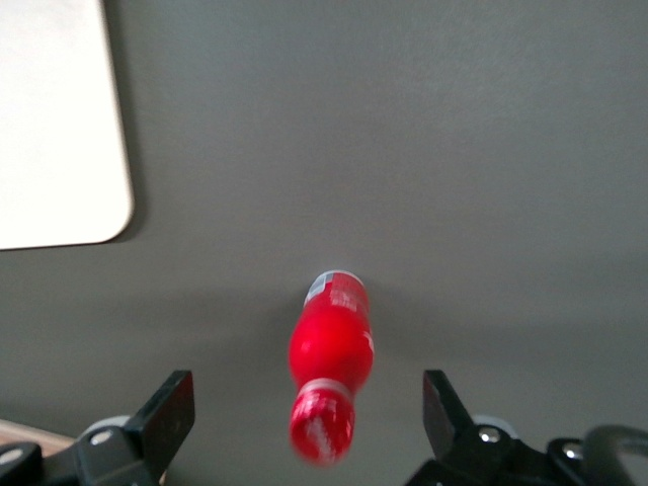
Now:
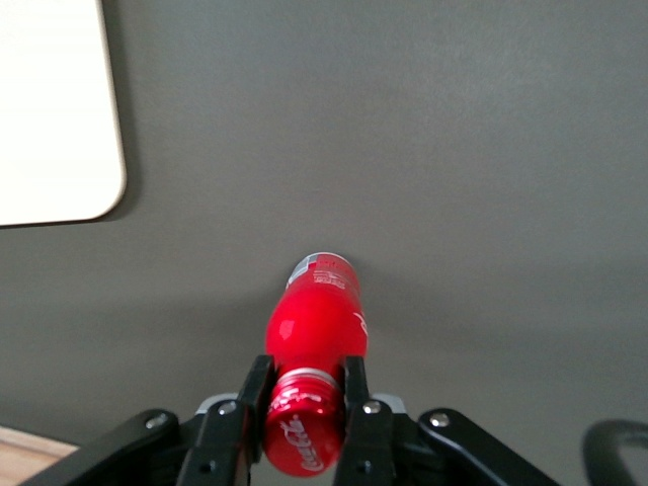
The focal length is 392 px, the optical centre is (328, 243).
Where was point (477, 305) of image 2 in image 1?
[453, 324]
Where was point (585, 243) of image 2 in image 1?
[555, 267]
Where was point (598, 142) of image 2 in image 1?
[565, 173]
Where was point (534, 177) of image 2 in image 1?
[505, 206]
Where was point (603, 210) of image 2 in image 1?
[571, 236]
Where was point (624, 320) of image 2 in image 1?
[592, 338]
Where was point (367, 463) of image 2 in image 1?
on the gripper
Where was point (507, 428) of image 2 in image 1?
hidden
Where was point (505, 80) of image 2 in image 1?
[476, 117]
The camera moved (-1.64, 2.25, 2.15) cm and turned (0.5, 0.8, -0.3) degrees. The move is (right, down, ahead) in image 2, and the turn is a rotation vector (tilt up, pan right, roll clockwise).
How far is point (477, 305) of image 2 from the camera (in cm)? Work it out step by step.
Match in image 1: (453, 324)
Lens distortion: small
Corrected for the turn = (453, 324) rotated by (-0.5, -0.8, 0.3) degrees = (447, 328)
Parallax in x = 447 − 477 = -30 px
Pixels from centre = 447 − 328 = 119 px
Depth = (focal length × move right − pixels from centre × move ahead) ÷ parallax = (392 × (-1.64) − 119 × 2.15) ÷ (-30) = (-642.88 − 255.85) ÷ (-30) = -898.73 ÷ (-30) = 30.0 cm
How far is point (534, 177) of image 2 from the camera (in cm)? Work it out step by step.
Match in image 1: (505, 206)
Lens distortion: small
Corrected for the turn = (505, 206) rotated by (-0.5, -0.8, 0.3) degrees = (498, 211)
Parallax in x = 498 − 534 = -36 px
Pixels from centre = 498 − 328 = 170 px
Depth = (focal length × move right − pixels from centre × move ahead) ÷ parallax = (392 × (-1.64) − 170 × 2.15) ÷ (-36) = (-642.88 − 365.5) ÷ (-36) = -1008.38 ÷ (-36) = 28.0 cm
